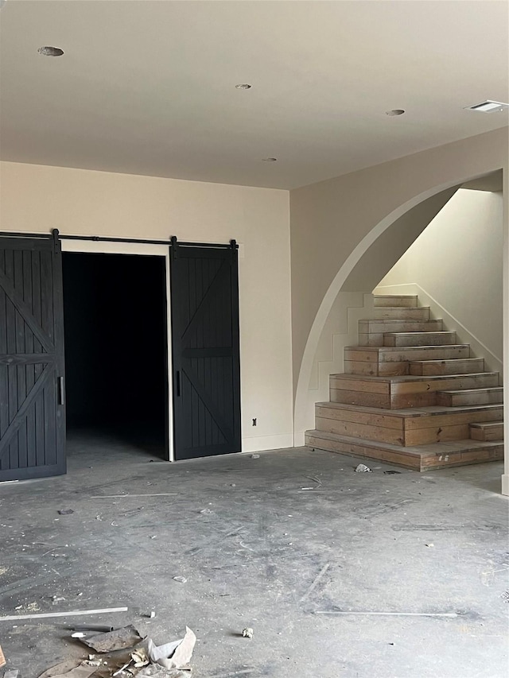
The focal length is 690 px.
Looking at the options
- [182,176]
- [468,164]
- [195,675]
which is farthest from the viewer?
[182,176]

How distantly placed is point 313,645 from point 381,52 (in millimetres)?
3076

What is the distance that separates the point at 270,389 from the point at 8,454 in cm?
285

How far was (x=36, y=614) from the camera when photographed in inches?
133

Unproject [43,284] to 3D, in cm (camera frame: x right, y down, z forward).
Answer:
(-196, -51, 639)

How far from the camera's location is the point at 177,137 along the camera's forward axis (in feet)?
18.0

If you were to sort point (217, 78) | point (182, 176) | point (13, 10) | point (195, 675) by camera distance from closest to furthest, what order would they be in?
point (195, 675) → point (13, 10) → point (217, 78) → point (182, 176)

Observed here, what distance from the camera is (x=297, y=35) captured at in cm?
357

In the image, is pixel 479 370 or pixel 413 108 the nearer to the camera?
pixel 413 108

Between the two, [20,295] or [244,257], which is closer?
[20,295]

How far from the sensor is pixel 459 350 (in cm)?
818

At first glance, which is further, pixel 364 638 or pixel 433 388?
pixel 433 388

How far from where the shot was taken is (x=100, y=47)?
3703 millimetres

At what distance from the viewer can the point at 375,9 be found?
3.30 metres

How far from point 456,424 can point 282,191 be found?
315cm

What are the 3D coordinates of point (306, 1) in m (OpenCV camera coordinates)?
(0.24, -1.57, 3.20)

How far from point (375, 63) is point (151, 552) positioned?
3218 millimetres

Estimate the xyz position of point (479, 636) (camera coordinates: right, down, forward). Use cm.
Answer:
(100, 132, 307)

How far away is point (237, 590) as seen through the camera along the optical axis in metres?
3.63

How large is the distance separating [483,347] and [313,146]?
3.58m

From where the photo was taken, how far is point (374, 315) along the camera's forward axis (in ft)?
27.1

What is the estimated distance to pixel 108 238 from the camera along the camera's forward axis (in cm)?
670

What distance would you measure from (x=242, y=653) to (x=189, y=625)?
385 millimetres
